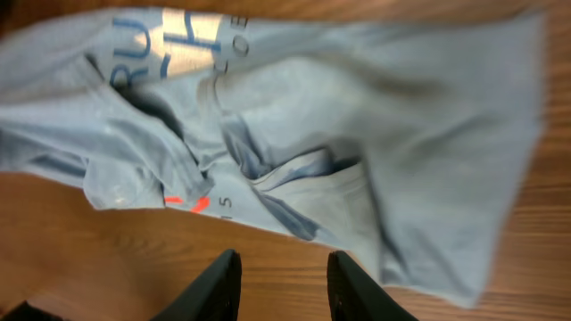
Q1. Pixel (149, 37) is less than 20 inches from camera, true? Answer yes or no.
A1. Yes

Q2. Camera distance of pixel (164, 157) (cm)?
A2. 29.0 centimetres from the camera.

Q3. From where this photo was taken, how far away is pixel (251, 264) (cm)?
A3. Roughly 32.2 centimetres from the viewpoint.

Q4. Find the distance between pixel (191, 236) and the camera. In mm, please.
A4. That's 346 millimetres.

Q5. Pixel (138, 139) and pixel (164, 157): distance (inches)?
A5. I get 1.3 inches.

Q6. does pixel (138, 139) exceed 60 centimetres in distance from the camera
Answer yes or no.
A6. No

